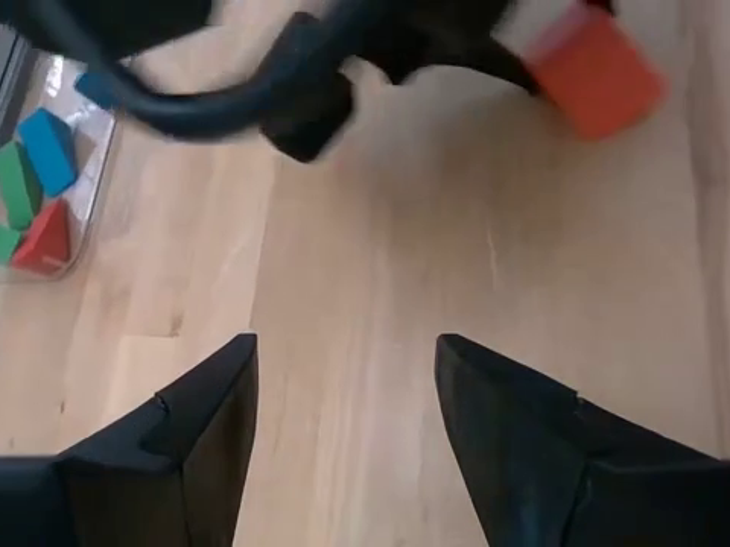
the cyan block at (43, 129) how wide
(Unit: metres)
0.035 m
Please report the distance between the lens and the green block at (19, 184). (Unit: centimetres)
38.4 cm
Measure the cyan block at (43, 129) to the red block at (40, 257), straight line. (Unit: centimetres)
11.2 cm
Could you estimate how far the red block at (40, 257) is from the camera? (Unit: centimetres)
33.1 cm
